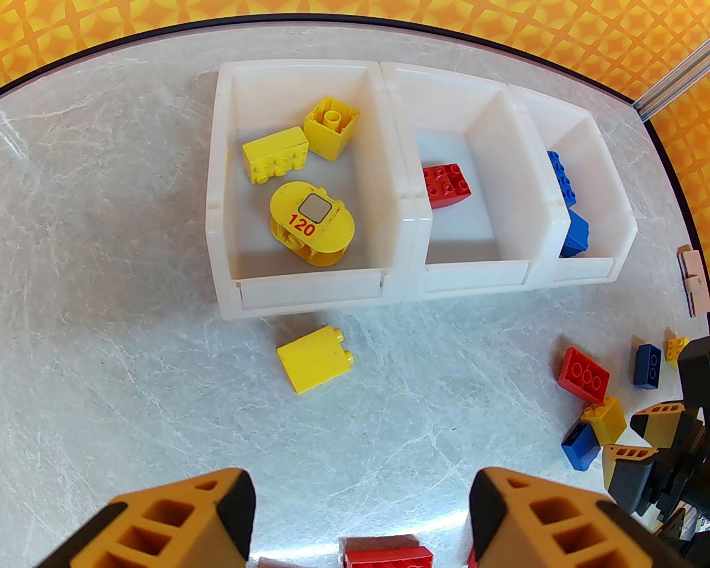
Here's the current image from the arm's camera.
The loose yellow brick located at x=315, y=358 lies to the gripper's left.
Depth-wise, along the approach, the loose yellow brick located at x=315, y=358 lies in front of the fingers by 13.0 cm.
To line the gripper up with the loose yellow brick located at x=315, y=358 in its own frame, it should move 1.2 cm left and 5.7 cm down.
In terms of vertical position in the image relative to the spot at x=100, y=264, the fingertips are further down.
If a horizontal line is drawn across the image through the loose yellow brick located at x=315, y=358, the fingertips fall below it.
